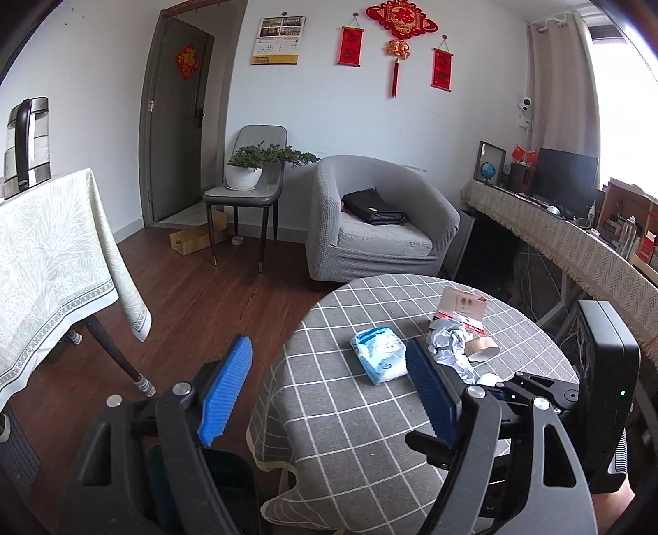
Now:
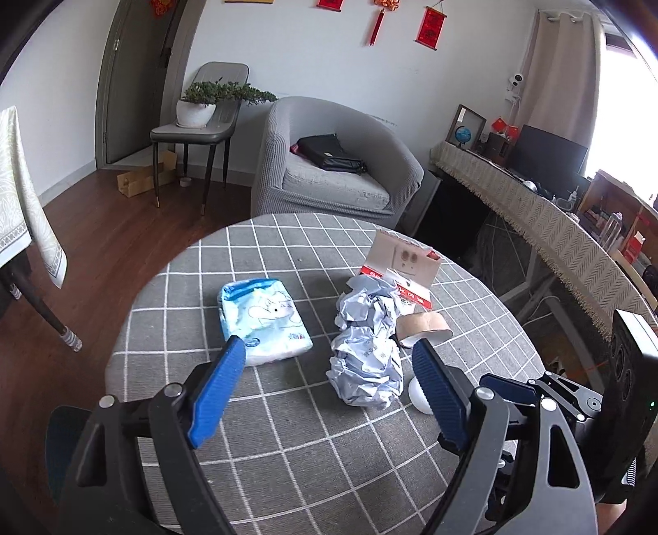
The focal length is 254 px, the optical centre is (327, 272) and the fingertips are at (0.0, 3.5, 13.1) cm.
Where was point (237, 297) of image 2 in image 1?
[365, 341]
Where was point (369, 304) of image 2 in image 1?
[449, 335]
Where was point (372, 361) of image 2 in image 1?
[456, 367]
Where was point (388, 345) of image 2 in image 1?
[464, 358]
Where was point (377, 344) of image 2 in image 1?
[458, 358]
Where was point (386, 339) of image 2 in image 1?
[461, 355]
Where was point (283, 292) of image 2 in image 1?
[393, 335]
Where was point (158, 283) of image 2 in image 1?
[301, 337]
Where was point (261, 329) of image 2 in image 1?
[386, 358]
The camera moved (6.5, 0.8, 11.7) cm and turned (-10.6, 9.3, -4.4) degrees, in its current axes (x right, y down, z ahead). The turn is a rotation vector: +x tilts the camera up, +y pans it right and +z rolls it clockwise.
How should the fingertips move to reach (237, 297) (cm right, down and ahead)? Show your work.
In image 1: (365, 341)
Lens distortion: too large to triangulate
Depth ≈ 19.3 cm
Right of the camera ≈ -7.2 cm
Down from the camera ≈ 2.0 cm
Offset = (right, down, depth) − fingertips = (-7.2, 2.0, 19.3) − (0.0, 3.5, 13.1) = (-7.2, -1.5, 6.2) cm
If I closed now, would that point be between the fingertips? no
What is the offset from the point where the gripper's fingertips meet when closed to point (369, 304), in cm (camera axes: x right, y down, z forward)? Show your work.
In image 1: (449, 335)
Lens distortion: too large to triangulate
Depth ≈ 18.9 cm
Right of the camera = (x − centre x) × depth ÷ focal length = (369 − 327) × 18.9 ÷ 254 = 3.1 cm
Down from the camera = (y − centre y) × depth ÷ focal length = (304 − 272) × 18.9 ÷ 254 = 2.4 cm
Offset = (right, down, depth) − fingertips = (3.1, 2.4, 18.9) − (0.0, 3.5, 13.1) = (3.1, -1.1, 5.8) cm
If I closed now, would that point be between the fingertips? no
